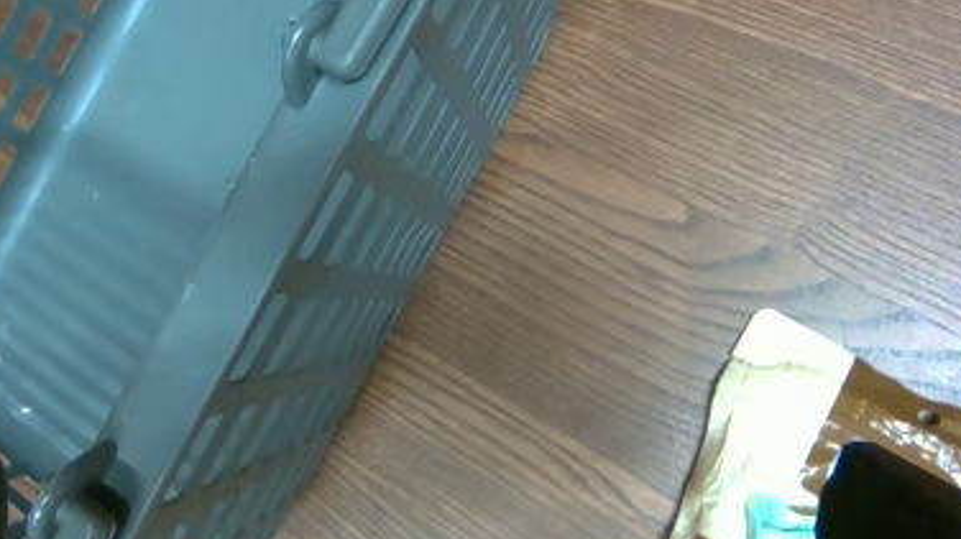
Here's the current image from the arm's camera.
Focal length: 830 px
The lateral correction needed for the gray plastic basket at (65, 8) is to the left.
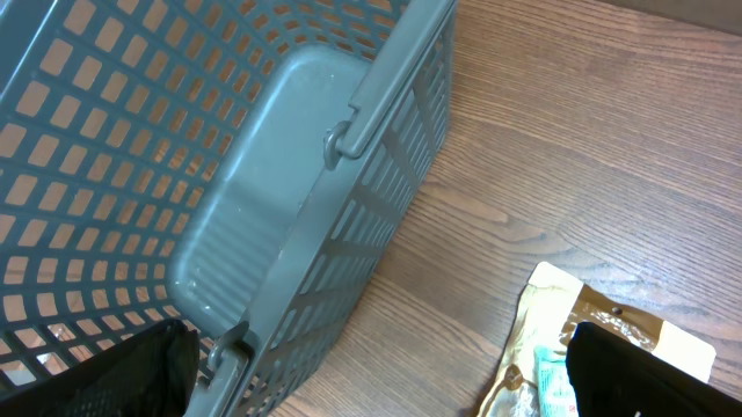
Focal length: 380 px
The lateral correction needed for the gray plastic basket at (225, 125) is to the left.
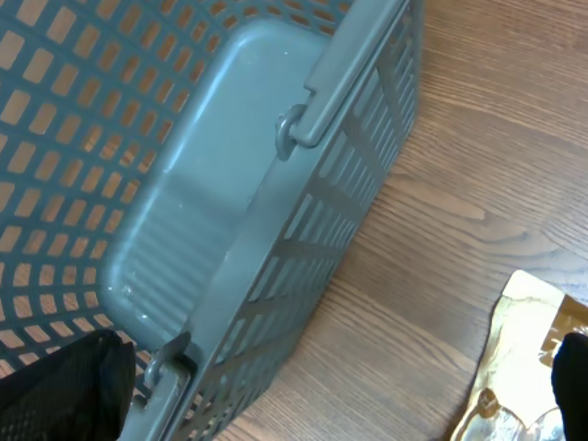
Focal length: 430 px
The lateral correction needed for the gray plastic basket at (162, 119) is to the left.
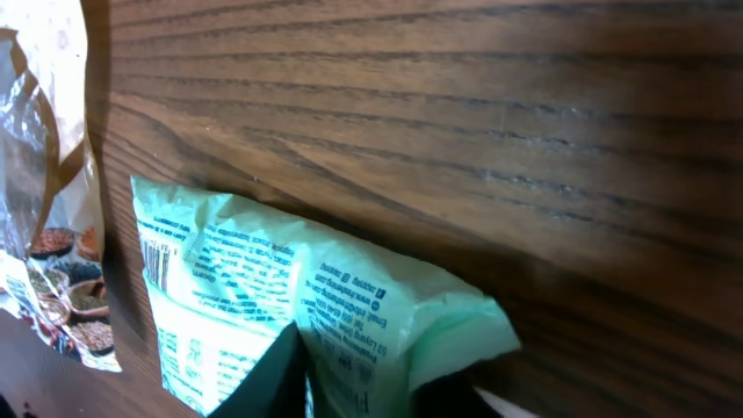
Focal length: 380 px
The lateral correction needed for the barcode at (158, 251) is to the left.
